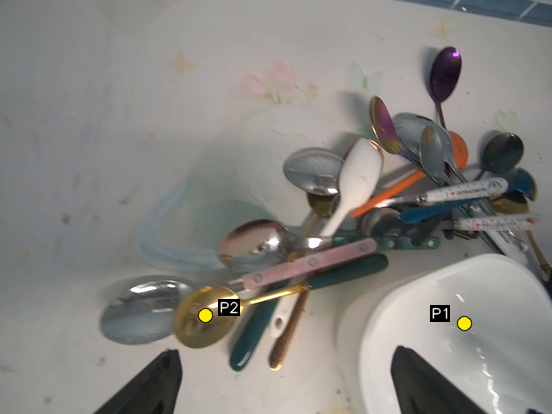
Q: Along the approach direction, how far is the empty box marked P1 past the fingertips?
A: Around 0.096 m.
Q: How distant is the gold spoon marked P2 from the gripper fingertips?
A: Around 0.090 m.
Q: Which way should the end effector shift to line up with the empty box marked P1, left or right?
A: Right.
